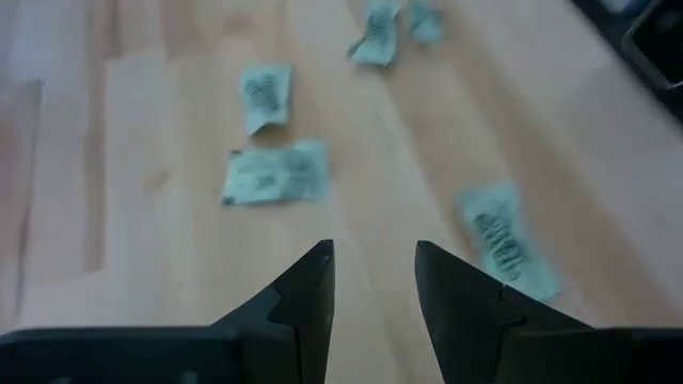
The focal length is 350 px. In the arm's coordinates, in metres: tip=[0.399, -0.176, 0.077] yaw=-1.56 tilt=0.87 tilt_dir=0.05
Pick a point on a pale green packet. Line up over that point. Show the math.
Pale green packet: at (489, 204)
Spot straight below the gripper: (373, 300)
Gap right in the image ≈ 0.058 m
Gap up in the image ≈ 0.041 m
Image right, in the arm's axes = (cos(yaw), sin(yaw)) = (cos(-1.56), sin(-1.56)) = (0.011, -1.000)
Image up, in the arm's axes = (-sin(yaw), cos(yaw)) = (1.000, 0.011)
Move = gap right · image right + gap up · image up = 0.058 · (0.011, -1.000) + 0.041 · (1.000, 0.011) = (0.042, -0.058) m
New position = tip + move = (0.399, -0.176) + (0.042, -0.058) = (0.441, -0.234) m
Distance to move = √(0.042² + (-0.058)²) = 0.072 m
Already lined up (within 0.02 m)? 0.072 ≥ 0.02, so no
